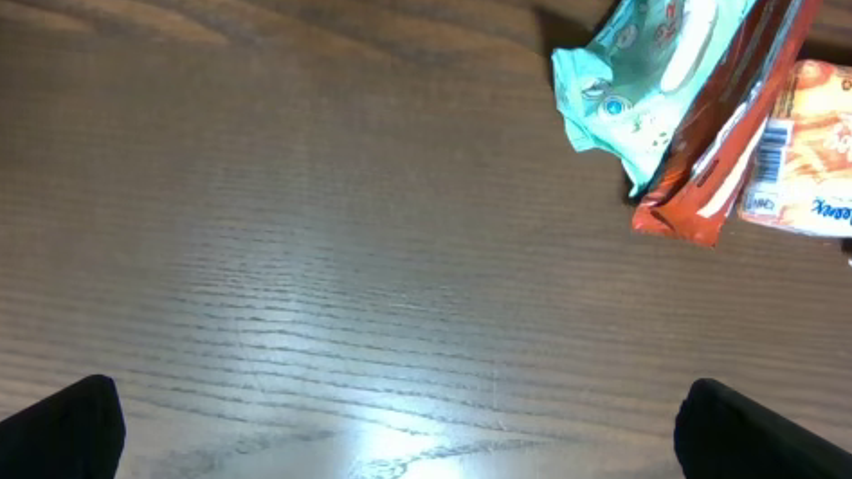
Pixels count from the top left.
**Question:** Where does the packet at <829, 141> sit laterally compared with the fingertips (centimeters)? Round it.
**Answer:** right 19cm

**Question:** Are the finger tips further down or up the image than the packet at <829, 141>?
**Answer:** down

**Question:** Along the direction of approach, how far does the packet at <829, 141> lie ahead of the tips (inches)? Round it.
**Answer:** roughly 7in

